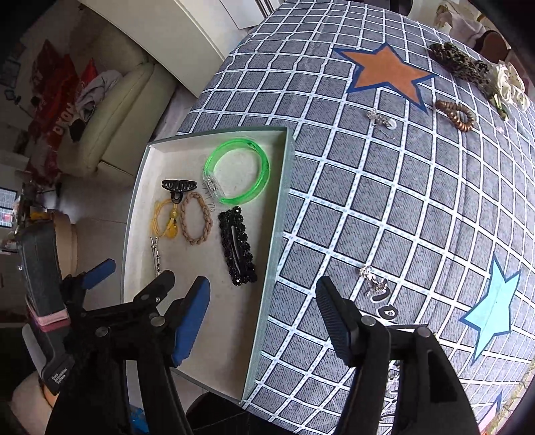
Query: Depth reading at the black beaded clip?
A) 131mm B) 214mm
Result: B)
Query: What would a ruler say the black beaded clip is, lengthwise?
A) 82mm B) 46mm
Result: A)
